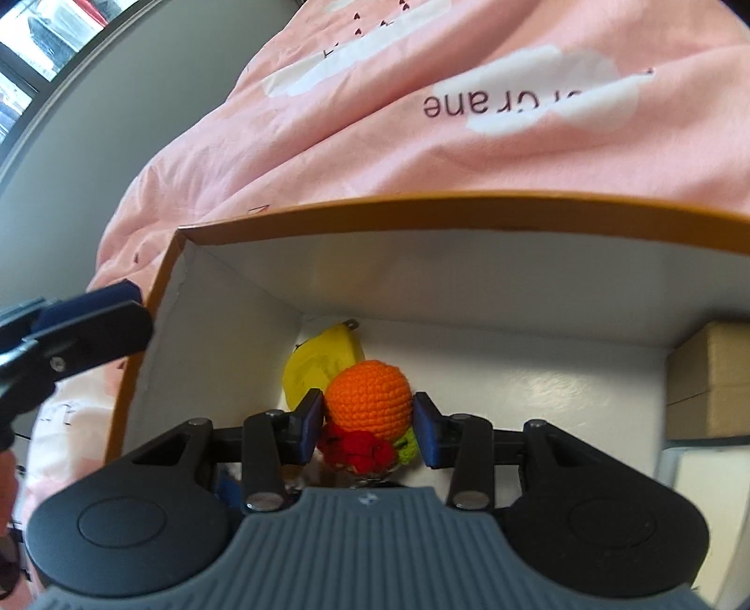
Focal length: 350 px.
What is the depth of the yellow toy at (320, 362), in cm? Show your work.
True size ≈ 5.5 cm
Endpoints: (281, 386), (359, 341)
Size in the image = √((359 − 281)² + (386 − 341)²) = 90 px
Depth = focal length × true size / size in the image = 350 × 5.5 / 90 = 21.4 cm
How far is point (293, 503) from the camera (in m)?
0.05
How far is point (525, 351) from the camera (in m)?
0.17
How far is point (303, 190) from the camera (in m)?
0.25
